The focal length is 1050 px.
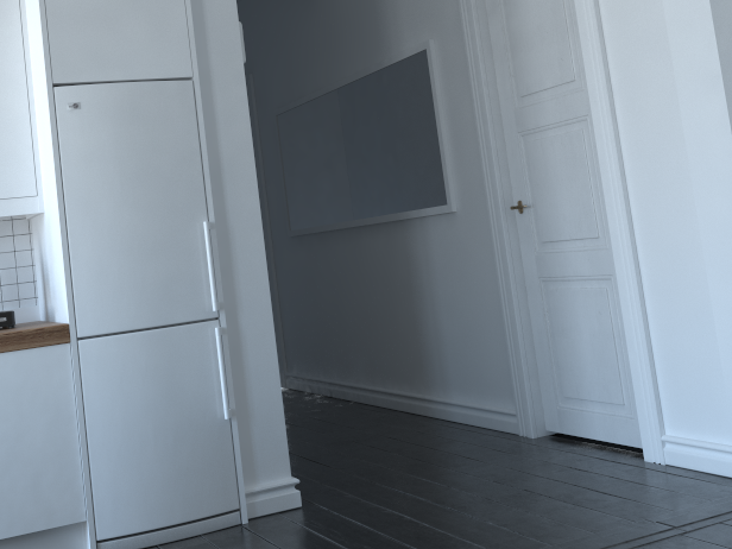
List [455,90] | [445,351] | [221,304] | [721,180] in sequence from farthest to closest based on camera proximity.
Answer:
[445,351] > [455,90] > [221,304] > [721,180]

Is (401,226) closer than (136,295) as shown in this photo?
No

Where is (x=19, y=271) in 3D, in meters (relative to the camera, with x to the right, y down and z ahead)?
(-1.54, -0.01, 4.61)

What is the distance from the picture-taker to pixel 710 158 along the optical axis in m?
3.76

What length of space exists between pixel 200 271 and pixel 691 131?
1964 mm

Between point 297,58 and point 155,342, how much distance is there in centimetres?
370

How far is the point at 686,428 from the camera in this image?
439 cm

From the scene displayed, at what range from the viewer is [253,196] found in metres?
4.44

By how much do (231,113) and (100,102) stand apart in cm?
59

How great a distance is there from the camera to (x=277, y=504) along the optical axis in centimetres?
444

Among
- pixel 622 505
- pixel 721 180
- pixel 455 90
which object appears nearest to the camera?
pixel 721 180

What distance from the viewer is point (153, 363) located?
13.6 ft

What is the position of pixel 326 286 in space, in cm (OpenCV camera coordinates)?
(-28, 8, 739)

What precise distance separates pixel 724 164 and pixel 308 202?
4.09m

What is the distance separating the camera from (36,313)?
464 cm

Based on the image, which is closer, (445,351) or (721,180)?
(721,180)

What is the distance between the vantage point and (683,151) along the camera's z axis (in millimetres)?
4142

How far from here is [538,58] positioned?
16.3 ft

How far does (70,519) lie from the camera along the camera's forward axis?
402cm

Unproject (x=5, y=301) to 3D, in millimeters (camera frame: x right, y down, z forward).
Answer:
(-1585, 118, 4584)

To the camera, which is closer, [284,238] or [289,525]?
[289,525]

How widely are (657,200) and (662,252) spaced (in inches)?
8.4

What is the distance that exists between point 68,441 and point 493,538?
1601mm
